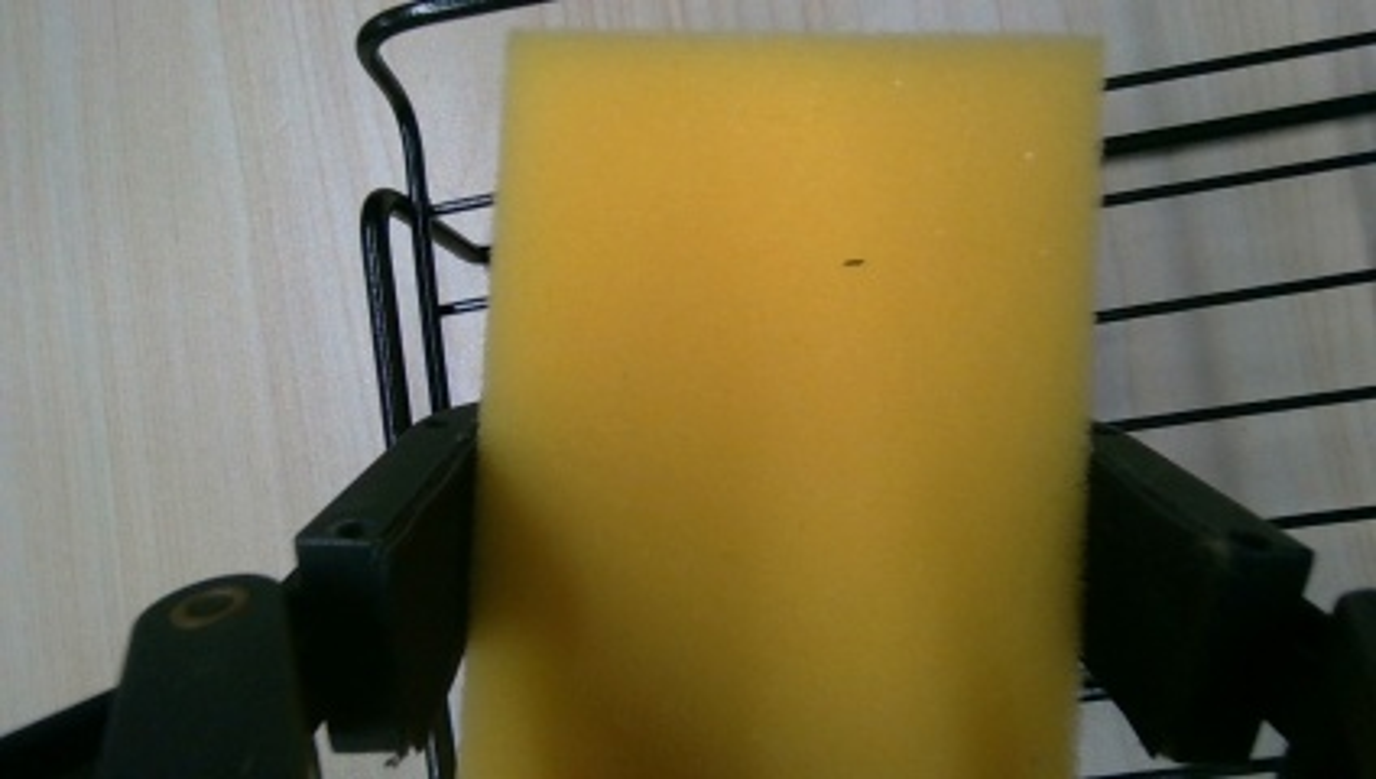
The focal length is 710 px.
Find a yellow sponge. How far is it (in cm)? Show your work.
Location: (780, 404)
Edge pixels: (483, 398), (1087, 418)
Apparent size = sqrt((1087 - 483)**2 + (418 - 398)**2) = 604 px
Actual size ~ 6.0 cm
Depth = focal length * actual size / apparent size = 710 * 6.0 / 604 = 7.1 cm
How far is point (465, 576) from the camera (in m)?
0.074
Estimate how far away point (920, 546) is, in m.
0.066
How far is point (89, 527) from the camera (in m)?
0.159
